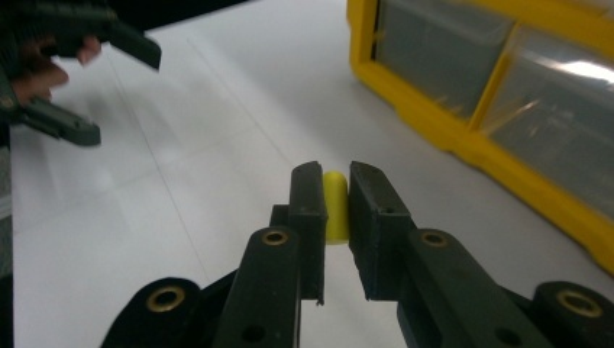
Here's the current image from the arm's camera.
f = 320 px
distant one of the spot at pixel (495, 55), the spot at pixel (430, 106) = spot at pixel (430, 106)
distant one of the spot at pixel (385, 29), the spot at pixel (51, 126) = spot at pixel (385, 29)
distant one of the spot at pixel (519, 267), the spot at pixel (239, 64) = spot at pixel (239, 64)
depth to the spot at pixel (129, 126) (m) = 0.29
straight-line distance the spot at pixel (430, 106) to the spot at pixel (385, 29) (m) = 0.08
